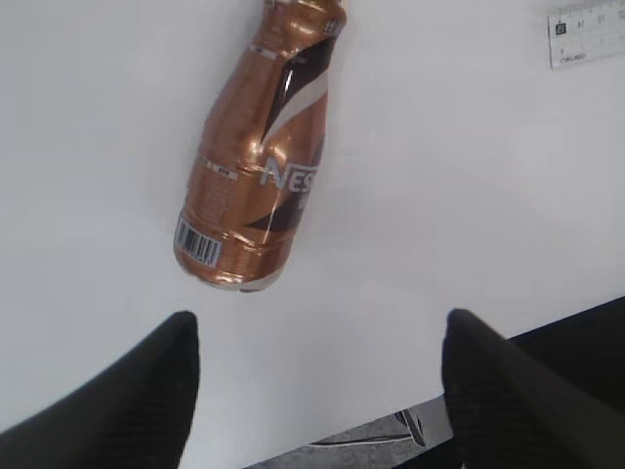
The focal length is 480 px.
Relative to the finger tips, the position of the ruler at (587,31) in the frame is higher.
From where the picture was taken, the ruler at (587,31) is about 0.249 m away.
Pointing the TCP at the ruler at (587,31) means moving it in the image up.
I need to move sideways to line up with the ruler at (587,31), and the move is 0.137 m to the right.
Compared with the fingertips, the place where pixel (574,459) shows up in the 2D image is lower.
